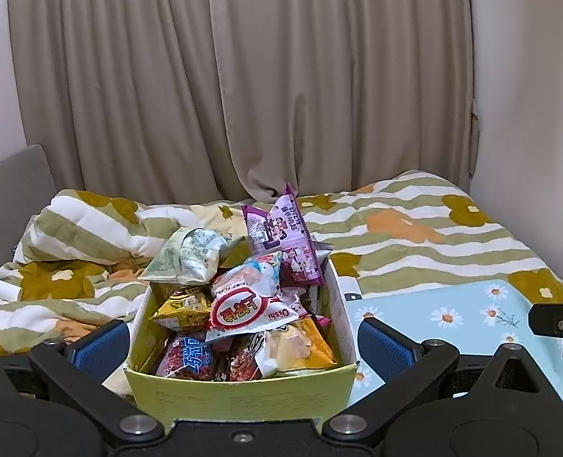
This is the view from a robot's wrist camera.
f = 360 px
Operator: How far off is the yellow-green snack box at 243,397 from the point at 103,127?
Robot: Best guess: 60.3 inches.
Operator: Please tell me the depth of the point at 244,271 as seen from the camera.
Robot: The point at 244,271 sits about 16.5 inches away.
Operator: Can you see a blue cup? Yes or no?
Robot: No.
